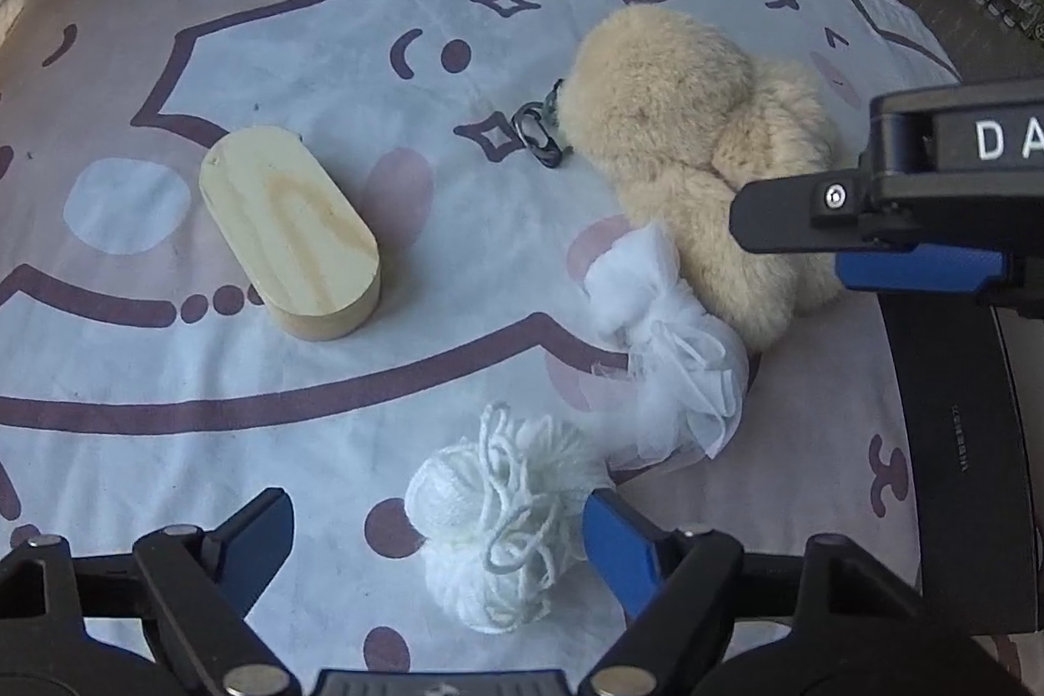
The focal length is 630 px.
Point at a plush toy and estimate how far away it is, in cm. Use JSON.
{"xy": [675, 114], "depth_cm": 20.3}
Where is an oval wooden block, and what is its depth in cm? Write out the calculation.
Pixel: (290, 227)
Opposite edges: (239, 263), (346, 199)
Size in pixels = √((346 - 239)² + (263 - 199)²) = 125 px
Physical size ≈ 4.5 cm
Distance = focal length · physical size / size in pixels = 630 · 4.5 / 125 = 22.7 cm
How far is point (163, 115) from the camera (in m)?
0.258
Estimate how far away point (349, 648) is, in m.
0.192
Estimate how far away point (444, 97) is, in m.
0.268
